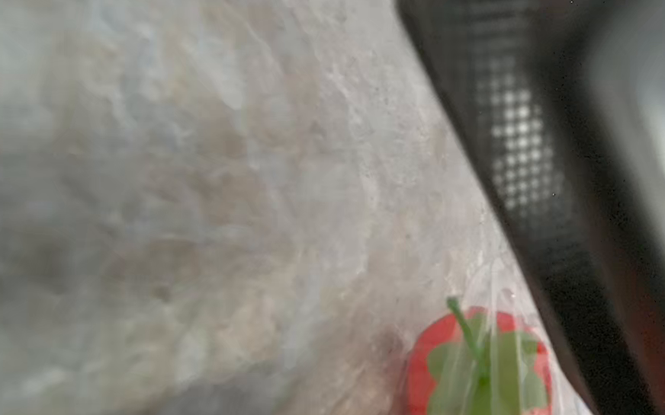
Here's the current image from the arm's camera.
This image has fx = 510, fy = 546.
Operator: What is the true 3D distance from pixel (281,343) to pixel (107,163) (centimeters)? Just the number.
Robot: 4.6
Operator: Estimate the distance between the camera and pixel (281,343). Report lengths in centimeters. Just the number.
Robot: 11.3
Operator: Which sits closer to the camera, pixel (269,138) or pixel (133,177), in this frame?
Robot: pixel (133,177)
